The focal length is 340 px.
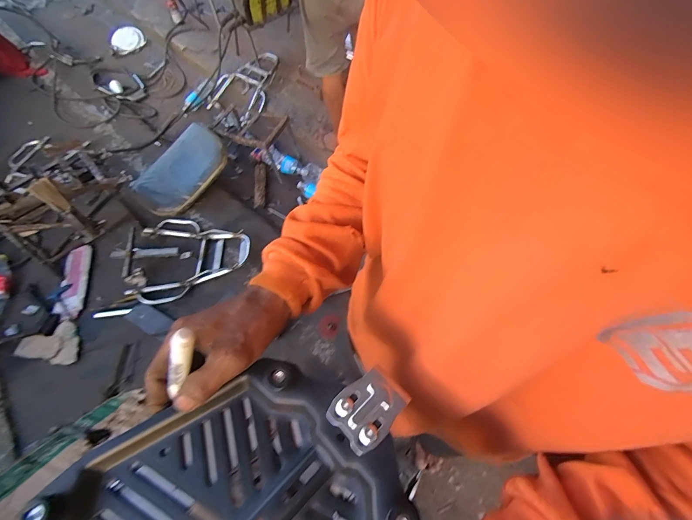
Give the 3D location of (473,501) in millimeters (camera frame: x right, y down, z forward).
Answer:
(389, 735, 1044)

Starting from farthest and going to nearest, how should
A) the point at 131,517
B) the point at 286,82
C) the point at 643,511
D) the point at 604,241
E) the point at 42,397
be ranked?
the point at 286,82 > the point at 42,397 > the point at 131,517 > the point at 643,511 > the point at 604,241

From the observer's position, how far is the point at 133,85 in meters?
2.330

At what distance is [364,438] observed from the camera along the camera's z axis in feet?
0.834

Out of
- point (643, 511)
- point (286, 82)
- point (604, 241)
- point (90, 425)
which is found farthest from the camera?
point (286, 82)

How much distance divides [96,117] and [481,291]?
2637 mm

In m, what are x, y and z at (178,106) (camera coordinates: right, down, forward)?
(-1.114, -1.019, 2.269)

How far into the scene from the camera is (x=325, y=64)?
1.384 metres

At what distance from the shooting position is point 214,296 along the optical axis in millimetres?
1437

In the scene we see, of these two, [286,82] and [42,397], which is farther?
[286,82]

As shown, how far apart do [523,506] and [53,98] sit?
298.0 cm

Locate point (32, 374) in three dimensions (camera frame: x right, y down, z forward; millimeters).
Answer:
(-1131, 411, 1235)

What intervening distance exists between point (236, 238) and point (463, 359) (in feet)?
4.702

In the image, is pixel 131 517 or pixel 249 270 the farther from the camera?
pixel 249 270

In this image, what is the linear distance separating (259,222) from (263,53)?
4.114ft

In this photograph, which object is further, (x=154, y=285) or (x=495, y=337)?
(x=154, y=285)

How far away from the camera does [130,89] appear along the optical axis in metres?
2.292

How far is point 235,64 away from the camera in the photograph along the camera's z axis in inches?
86.39

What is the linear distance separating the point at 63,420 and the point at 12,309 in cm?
54.2

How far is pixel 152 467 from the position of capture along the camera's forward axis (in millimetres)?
273

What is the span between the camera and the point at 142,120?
2124mm

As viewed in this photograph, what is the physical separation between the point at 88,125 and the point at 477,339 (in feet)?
8.511

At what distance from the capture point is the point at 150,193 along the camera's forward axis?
65.84 inches
